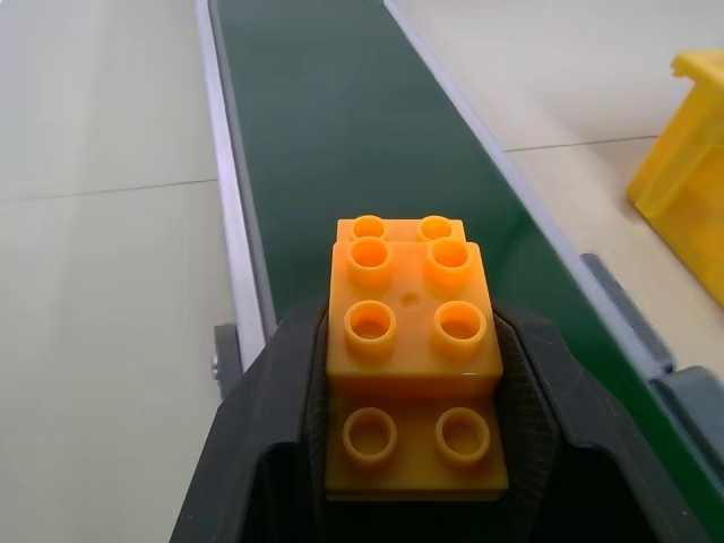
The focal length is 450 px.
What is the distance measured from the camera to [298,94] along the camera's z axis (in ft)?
0.559

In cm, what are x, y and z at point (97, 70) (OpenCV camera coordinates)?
(-18.4, -14.1, 30.7)

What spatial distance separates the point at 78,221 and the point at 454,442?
0.721 feet

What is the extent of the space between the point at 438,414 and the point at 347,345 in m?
0.021

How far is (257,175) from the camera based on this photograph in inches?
5.40

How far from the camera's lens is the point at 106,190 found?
235 mm

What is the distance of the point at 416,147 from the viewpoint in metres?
0.151

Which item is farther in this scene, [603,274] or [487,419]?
[603,274]

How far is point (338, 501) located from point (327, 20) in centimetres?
21.2

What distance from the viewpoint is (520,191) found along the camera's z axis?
0.138m

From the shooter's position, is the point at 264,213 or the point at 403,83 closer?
the point at 264,213

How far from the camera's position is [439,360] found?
0.080m

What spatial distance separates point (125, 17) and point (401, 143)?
331 mm

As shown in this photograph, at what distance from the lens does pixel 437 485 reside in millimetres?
75

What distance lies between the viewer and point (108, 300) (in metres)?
0.192

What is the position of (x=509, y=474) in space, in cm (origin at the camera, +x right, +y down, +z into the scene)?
(2.5, 3.4, 7.5)

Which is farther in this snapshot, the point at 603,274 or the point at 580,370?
the point at 603,274

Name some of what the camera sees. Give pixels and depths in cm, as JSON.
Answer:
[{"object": "block", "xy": [412, 379], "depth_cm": 7.9}]
